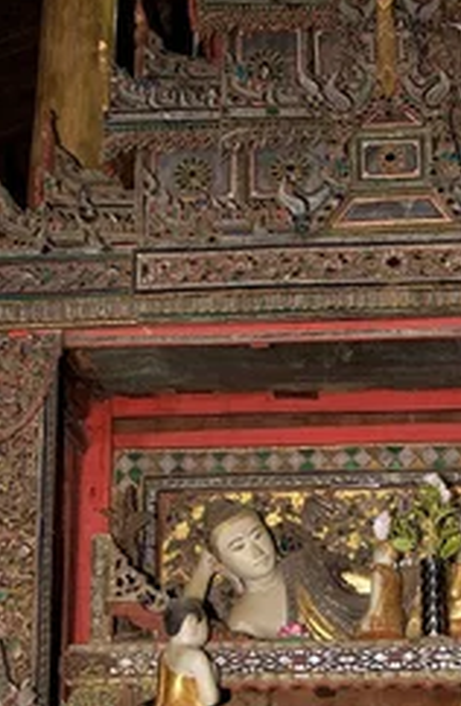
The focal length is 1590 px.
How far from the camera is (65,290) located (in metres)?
6.66

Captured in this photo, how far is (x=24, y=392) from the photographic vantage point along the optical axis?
21.5 ft

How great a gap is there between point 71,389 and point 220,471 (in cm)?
93

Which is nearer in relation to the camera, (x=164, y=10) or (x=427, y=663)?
(x=427, y=663)

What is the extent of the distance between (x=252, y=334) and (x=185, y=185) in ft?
2.44

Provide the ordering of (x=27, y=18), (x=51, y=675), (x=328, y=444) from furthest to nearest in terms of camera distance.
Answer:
1. (x=27, y=18)
2. (x=328, y=444)
3. (x=51, y=675)

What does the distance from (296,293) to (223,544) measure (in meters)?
1.22

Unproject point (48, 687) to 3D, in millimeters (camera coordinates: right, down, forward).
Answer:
(-699, 1281, 6087)

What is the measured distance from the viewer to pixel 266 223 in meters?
6.78

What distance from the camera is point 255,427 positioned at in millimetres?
7799

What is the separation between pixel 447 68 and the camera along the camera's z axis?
7148mm

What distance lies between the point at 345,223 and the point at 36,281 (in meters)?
1.31

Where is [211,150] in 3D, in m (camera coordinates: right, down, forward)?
(-0.08, -0.88, 7.02)

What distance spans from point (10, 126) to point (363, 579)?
9.18 meters

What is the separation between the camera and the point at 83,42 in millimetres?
9979

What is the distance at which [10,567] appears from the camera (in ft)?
20.5

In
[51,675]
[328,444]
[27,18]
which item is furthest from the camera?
[27,18]

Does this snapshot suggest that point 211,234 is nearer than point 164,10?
Yes

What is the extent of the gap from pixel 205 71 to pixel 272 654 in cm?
264

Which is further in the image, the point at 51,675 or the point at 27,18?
the point at 27,18

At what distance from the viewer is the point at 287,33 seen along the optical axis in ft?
24.6

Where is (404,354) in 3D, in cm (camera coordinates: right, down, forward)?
(77, 1, 702)

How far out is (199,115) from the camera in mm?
7073
